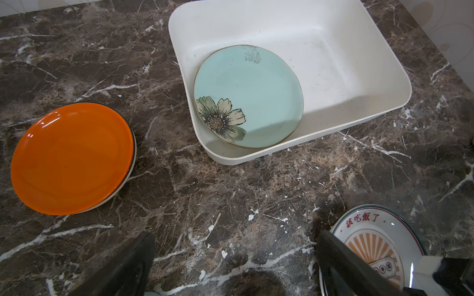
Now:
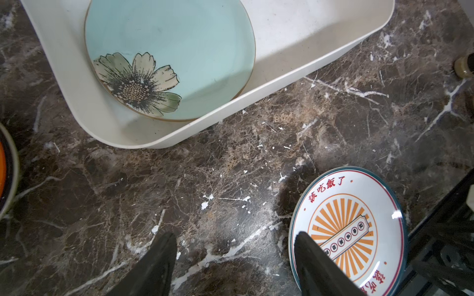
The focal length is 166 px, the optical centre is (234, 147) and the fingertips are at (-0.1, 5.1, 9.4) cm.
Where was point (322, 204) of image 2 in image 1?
[355, 232]
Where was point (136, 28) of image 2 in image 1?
[224, 83]
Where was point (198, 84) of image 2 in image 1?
[259, 124]
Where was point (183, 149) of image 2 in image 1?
[240, 169]
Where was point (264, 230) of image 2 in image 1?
[297, 251]
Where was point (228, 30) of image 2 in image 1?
[285, 92]
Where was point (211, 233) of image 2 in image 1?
[253, 242]
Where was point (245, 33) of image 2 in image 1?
[296, 95]
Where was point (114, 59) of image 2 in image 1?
[206, 100]
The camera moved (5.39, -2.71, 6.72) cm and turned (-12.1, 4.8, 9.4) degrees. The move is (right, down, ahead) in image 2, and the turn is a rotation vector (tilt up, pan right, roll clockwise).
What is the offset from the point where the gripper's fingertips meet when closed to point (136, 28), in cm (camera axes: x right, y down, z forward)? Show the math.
Match in image 1: (224, 83)
Lens distortion: small
With the camera's turn undone = (224, 83) rotated by (12.1, -4.8, -9.4) degrees = (193, 42)
Shift in x = 193 − 136 = 57 px
Pixels from centre = 193 − 234 = -41 px
Depth = (focal length × move right − pixels from centre × move ahead) ÷ shift = (166 × 5.39 − (-41) × 6.72) ÷ 57 = (894.74 − (-275.52)) ÷ 57 = 1170.26 ÷ 57 = 20.5 cm
Right of the camera ≈ -12.1 cm
Down from the camera ≈ -13.8 cm
From the fingertips = (right, down, depth) − fingertips = (-12.1, -13.8, 20.5) − (-0.1, 5.1, 9.4) = (-12.0, -18.9, 11.1) cm
Is that point where the fingertips would close? no
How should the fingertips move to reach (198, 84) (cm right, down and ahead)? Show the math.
Match in image 1: (259, 124)
Lens distortion: small
With the camera's turn undone = (259, 124) rotated by (12.1, -4.8, -9.4) degrees = (239, 84)
Shift in x = 239 − 198 = 41 px
Pixels from centre = 239 − 234 = 5 px
Depth = (focal length × move right − pixels from centre × move ahead) ÷ shift = (166 × 5.39 − 5 × 6.72) ÷ 41 = (894.74 − 33.6) ÷ 41 = 861.14 ÷ 41 = 21.0 cm
Right of the camera ≈ -4.6 cm
Down from the camera ≈ -7.5 cm
From the fingertips = (right, down, depth) − fingertips = (-4.6, -7.5, 21.0) − (-0.1, 5.1, 9.4) = (-4.5, -12.6, 11.6) cm
Is that point where the fingertips would close? no
